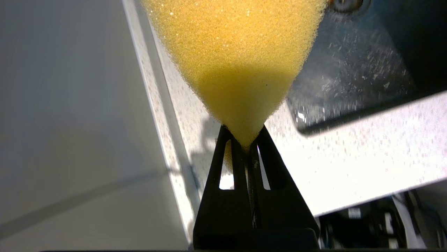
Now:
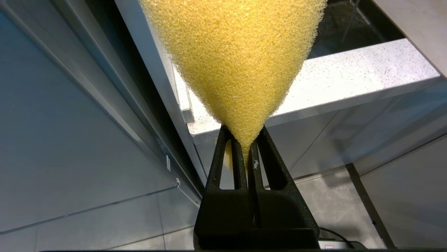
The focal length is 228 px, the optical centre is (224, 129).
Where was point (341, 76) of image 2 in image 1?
[407, 151]
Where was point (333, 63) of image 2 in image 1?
[397, 127]
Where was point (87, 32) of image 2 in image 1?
out of view
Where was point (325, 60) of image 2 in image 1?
[385, 123]
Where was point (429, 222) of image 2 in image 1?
out of view
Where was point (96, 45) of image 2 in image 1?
out of view
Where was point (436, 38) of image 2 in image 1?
out of view
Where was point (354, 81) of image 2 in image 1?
[428, 159]
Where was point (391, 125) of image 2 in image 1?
out of view
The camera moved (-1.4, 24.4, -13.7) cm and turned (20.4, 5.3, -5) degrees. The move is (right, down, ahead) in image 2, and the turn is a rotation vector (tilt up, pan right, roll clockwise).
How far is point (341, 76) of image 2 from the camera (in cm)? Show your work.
Same point in image 1: (407, 151)
Lens distortion: small
With the camera's turn undone = (407, 151) rotated by (-20.4, -5.3, 5) degrees = (387, 251)
Shift in y = 251 - 76 = 175 px
Pixels from centre = 251 - 129 = 122 px
Depth = (focal length × move down - pixels from centre × move ahead) / shift = (228 × 24.4 - 122 × (-13.7)) / 175 = (5563.2 - (-1671.4)) / 175 = 7234.6 / 175 = 41.3 cm
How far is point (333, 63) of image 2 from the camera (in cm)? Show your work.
Same point in image 1: (397, 127)
Lens distortion: small
With the camera's turn undone = (397, 127) rotated by (-20.4, -5.3, 5) degrees = (373, 224)
Shift in y = 224 - 63 = 161 px
Pixels from centre = 224 - 129 = 95 px
Depth = (focal length × move down - pixels from centre × move ahead) / shift = (228 × 24.4 - 95 × (-13.7)) / 161 = (5563.2 - (-1301.5)) / 161 = 6864.7 / 161 = 42.6 cm
